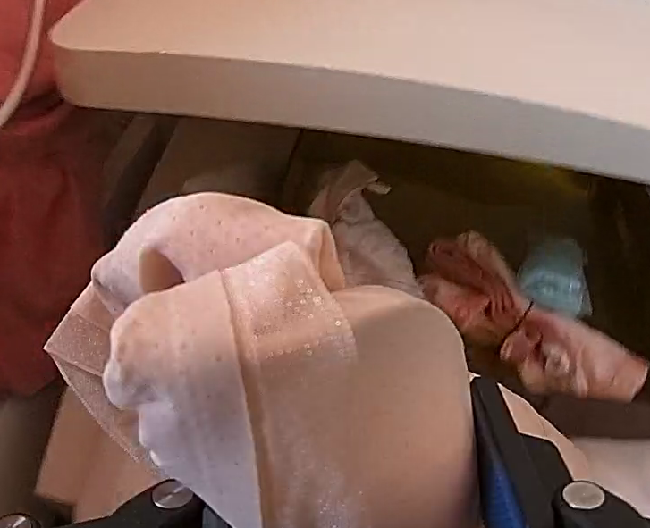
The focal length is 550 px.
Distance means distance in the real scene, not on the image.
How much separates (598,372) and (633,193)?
0.662 feet

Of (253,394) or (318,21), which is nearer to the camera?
(253,394)

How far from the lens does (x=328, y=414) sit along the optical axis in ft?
0.246

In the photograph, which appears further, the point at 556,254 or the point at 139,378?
the point at 556,254

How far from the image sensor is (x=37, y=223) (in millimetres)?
286

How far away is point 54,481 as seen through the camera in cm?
25.7

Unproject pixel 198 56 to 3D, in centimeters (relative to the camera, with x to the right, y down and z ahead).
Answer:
(-5.3, -8.4, 21.1)

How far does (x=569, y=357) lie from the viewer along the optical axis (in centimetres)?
28.2

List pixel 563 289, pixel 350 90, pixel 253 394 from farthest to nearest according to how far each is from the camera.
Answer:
pixel 563 289
pixel 350 90
pixel 253 394

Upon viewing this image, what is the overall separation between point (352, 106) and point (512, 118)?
0.069 meters

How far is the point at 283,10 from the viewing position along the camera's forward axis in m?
0.249

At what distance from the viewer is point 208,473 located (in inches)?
2.91

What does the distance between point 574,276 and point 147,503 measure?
0.936 ft

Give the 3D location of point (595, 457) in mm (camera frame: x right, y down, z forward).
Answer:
(158, 119, 287)

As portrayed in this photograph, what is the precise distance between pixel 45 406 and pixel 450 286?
26.4 centimetres

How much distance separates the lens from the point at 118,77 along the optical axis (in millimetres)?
218

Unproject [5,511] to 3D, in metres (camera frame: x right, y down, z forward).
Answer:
(-0.191, 0.147, 0.263)

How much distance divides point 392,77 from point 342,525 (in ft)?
0.590

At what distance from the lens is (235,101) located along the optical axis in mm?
225

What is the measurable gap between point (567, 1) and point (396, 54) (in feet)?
0.639

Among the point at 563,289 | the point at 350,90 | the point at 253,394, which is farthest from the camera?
the point at 563,289

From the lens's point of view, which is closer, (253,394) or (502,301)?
(253,394)

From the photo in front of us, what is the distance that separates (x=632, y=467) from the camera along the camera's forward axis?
0.280 m
